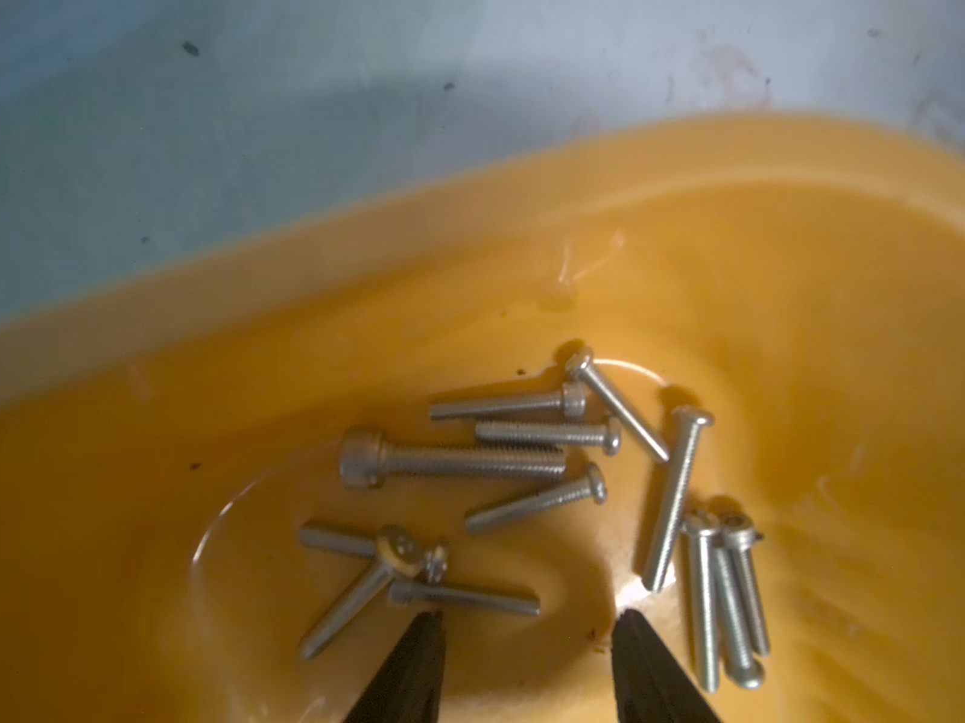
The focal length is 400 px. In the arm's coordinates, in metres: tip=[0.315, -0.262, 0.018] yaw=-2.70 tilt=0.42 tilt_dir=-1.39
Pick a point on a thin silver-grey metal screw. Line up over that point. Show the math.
Thin silver-grey metal screw: pixel (692, 417)
Going straight down, the gripper lands at: (528, 615)
Gap right in the image: about 0.037 m
Gap up in the image: about 0.043 m
Image right, in the arm's axes = (cos(yaw), sin(yaw)) = (cos(-2.70), sin(-2.70)) = (-0.904, -0.427)
Image up, in the arm's axes = (-sin(yaw), cos(yaw)) = (0.427, -0.904)
Move = gap right * image right + gap up * image up = 0.037 * (-0.904, -0.427) + 0.043 * (0.427, -0.904) = (-0.015, -0.055) m
Goal = tip + move = (0.315, -0.262) + (-0.015, -0.055) = (0.300, -0.317) m
Distance to move = sqrt((-0.015)^2 + (-0.055)^2) = 0.057 m
Lined up before the move (within 0.02 m)? 0.057 >= 0.02, so no
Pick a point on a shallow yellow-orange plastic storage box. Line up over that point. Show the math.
Shallow yellow-orange plastic storage box: pixel (164, 588)
Going straight down, the gripper lands at: (528, 615)
Gap right in the image: about -0.078 m
Gap up in the image: about 0.010 m
Image right, in the arm's axes = (cos(yaw), sin(yaw)) = (cos(-2.70), sin(-2.70)) = (-0.904, -0.427)
Image up, in the arm's axes = (-sin(yaw), cos(yaw)) = (0.427, -0.904)
Move = gap right * image right + gap up * image up = -0.078 * (-0.904, -0.427) + 0.010 * (0.427, -0.904) = (0.075, 0.024) m
Goal = tip + move = (0.315, -0.262) + (0.075, 0.024) = (0.390, -0.238) m
Distance to move = sqrt(0.075^2 + 0.024^2) = 0.079 m
Lined up before the move (within 0.02 m)? 0.079 >= 0.02, so no
